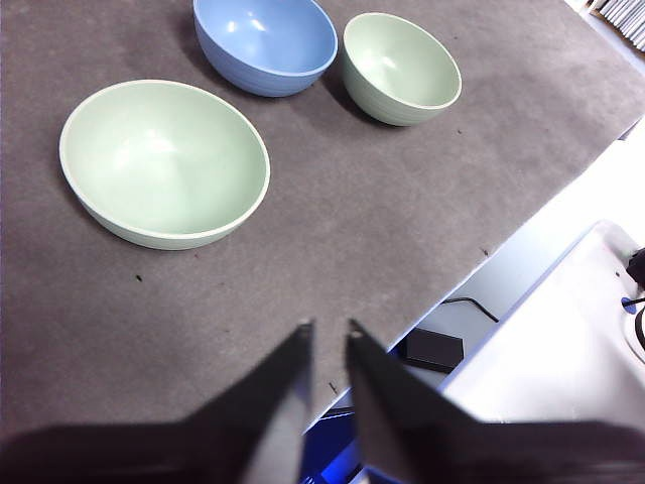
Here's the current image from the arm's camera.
I'm about to grab the pale green bowl at <160, 160>. How wide is it?

approx. 135mm

If you measured straight from the black box at <433, 351> to the blue ribbed bowl at <263, 41> with a ruler, what would you get?

approx. 1020mm

